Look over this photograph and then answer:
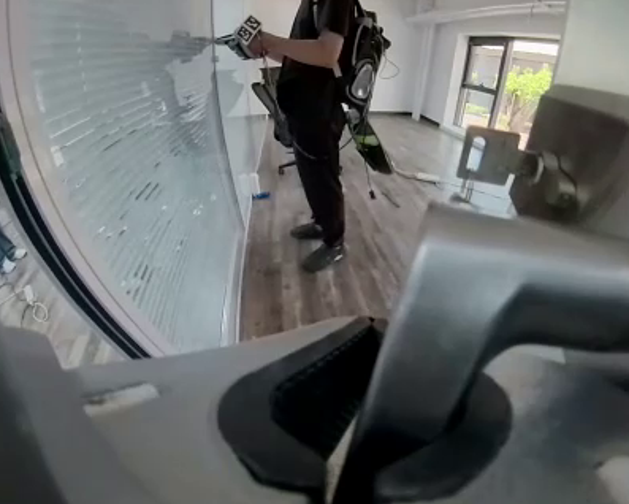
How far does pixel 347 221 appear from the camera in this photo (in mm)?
1785

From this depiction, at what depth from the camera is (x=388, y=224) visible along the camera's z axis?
1.710m

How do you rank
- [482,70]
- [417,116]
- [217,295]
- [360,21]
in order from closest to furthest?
[360,21] → [217,295] → [482,70] → [417,116]

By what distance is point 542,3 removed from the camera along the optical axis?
817 mm

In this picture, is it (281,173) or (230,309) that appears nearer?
(230,309)

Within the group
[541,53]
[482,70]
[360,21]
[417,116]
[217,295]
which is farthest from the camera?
[417,116]

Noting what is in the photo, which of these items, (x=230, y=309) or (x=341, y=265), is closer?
(x=230, y=309)

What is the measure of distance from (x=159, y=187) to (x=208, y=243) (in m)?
0.402

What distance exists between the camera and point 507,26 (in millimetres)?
1566

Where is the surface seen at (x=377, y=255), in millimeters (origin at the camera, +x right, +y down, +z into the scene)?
(397, 33, 1504)

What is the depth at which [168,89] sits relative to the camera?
624mm

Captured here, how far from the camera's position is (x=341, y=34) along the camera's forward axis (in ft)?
2.117

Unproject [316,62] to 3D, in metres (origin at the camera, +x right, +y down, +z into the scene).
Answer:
(-0.029, -0.683, 0.718)

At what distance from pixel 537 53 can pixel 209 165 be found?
3899 mm

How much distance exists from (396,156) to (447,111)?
2.097 metres

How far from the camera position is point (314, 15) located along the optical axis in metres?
0.641

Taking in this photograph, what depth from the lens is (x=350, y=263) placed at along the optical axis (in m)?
1.475

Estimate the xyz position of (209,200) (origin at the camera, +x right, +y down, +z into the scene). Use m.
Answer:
(-0.477, -0.214, 1.069)

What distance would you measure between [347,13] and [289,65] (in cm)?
31.4

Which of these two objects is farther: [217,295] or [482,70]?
[482,70]

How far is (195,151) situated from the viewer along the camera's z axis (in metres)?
0.894

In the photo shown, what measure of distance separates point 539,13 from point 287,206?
12.062 ft

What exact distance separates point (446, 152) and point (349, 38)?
262.4cm
